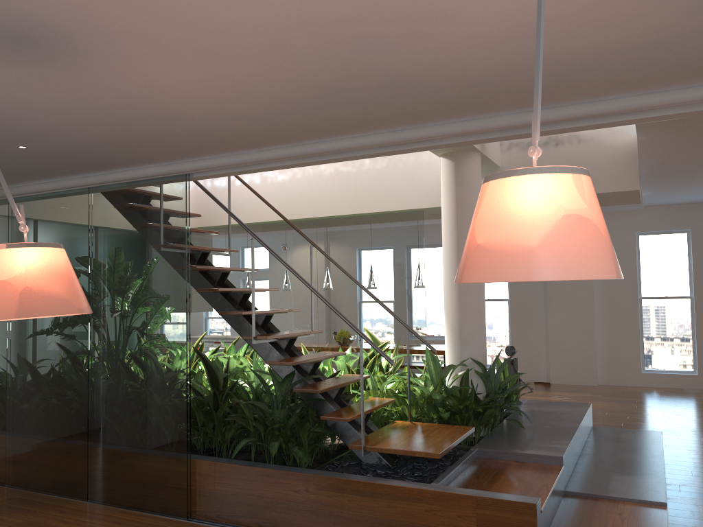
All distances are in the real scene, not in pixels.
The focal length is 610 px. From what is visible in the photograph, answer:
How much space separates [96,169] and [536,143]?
11.7ft

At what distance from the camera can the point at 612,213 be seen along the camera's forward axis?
31.0 ft

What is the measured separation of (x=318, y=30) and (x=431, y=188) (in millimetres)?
3796

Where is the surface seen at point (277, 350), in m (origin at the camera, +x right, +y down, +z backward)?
(-0.52, 0.61, -4.31)

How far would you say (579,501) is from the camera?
12.5 feet

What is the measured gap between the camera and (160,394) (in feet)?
13.5

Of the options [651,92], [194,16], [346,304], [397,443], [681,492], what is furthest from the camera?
[346,304]

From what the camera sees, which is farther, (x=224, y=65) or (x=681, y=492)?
(x=681, y=492)

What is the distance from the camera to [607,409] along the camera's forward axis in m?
7.45

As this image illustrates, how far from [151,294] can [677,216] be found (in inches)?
313

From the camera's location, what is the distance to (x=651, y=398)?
8.16 meters

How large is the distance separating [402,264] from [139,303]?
8.81 feet

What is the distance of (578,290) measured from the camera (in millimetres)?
9494

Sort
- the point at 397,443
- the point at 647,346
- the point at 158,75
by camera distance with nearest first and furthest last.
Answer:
the point at 158,75 → the point at 397,443 → the point at 647,346

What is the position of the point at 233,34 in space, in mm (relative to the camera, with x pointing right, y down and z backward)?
(-406, -785, -2089)

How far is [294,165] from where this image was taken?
3813 mm

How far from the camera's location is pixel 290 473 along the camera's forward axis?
372 centimetres

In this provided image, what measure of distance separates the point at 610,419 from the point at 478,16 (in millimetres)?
6046

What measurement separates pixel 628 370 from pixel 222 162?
7.72 metres

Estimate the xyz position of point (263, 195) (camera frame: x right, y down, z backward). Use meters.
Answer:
(-0.95, -0.74, -6.61)

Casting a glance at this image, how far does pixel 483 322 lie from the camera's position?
4796mm

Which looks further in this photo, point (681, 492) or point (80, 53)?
point (681, 492)

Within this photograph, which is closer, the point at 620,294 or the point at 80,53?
the point at 80,53
